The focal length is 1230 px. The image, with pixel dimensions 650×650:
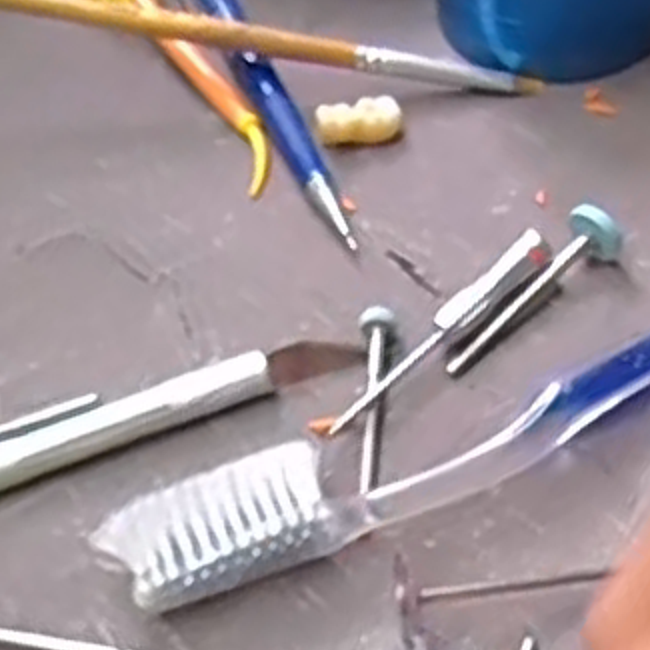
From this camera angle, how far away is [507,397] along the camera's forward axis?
23.5cm

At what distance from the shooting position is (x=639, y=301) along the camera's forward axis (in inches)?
9.67

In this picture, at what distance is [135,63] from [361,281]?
9.4cm

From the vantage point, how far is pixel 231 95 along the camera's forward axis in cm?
29.0

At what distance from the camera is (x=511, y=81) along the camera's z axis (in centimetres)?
28.7

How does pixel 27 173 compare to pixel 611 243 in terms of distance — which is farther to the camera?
pixel 27 173

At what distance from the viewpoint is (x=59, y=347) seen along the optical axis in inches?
10.05

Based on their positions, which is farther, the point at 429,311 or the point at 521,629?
the point at 429,311

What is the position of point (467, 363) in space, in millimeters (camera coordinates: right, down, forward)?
(28, 7, 240)

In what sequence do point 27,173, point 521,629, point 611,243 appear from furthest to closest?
point 27,173 → point 611,243 → point 521,629

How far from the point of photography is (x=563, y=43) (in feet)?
0.938

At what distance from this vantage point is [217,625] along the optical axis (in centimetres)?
21.3

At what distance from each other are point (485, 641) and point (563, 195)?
10.5 cm

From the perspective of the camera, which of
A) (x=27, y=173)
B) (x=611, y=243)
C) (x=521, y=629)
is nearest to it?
(x=521, y=629)

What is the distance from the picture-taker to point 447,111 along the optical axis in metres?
0.286

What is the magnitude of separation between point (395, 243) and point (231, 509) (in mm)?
76

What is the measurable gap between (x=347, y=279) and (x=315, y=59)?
0.199 ft

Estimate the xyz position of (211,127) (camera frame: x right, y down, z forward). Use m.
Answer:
(-0.026, -0.046, 0.292)

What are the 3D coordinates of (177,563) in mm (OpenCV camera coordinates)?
(-24, 40, 210)

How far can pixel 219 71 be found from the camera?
0.968 feet

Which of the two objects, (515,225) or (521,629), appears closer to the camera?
(521,629)

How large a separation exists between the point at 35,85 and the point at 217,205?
0.219 feet
